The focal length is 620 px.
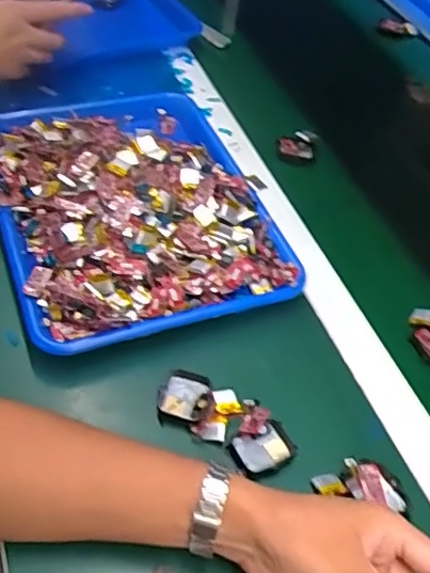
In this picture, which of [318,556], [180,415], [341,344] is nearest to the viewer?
[318,556]

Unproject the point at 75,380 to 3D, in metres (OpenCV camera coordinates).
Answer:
(-0.112, 0.075, 0.499)

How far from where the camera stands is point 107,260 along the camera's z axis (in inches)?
21.62

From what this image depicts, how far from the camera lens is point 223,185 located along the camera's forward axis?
60.4cm

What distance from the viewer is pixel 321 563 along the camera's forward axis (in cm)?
35.6

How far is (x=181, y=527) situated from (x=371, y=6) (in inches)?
46.00

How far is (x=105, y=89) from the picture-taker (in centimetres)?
75.6

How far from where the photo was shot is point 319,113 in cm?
155.4

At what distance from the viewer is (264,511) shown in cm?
37.5

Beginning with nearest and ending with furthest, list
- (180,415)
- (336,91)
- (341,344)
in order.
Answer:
(180,415), (341,344), (336,91)

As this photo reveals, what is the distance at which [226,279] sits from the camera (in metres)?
0.548

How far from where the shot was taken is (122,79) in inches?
30.73

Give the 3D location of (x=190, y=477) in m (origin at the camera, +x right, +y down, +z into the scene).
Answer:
(-0.015, 0.118, 0.387)

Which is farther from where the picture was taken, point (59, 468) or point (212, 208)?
point (212, 208)

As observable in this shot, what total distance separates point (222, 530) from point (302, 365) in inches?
6.94

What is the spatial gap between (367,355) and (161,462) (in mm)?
236

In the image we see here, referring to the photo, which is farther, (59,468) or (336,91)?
(336,91)

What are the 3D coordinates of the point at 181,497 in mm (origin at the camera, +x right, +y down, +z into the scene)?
(-20, 129, 382)

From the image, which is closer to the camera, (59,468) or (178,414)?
(59,468)

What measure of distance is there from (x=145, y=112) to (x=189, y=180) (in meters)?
0.160

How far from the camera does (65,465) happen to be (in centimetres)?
38.2

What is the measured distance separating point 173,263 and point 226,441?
16.7 centimetres

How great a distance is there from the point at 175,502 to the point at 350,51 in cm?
121.0
